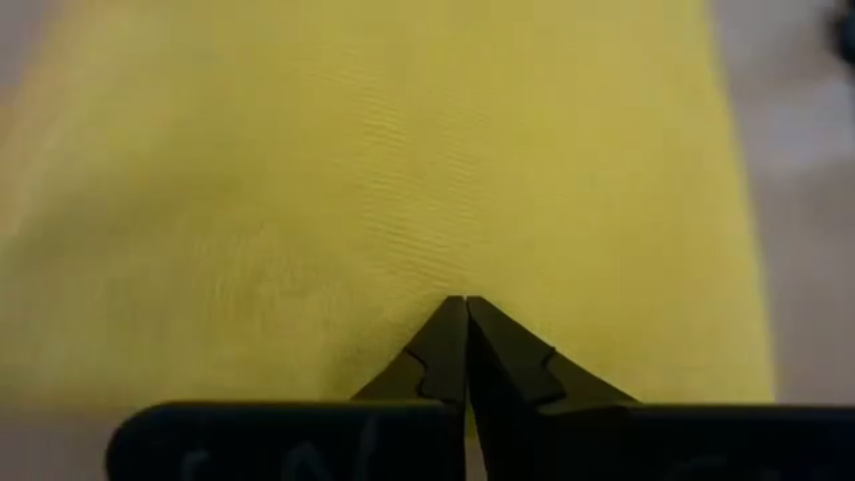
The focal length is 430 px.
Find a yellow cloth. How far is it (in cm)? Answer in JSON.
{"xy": [315, 162], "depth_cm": 10.8}
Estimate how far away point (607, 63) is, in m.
0.150
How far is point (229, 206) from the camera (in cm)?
10.1
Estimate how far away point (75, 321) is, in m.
0.087
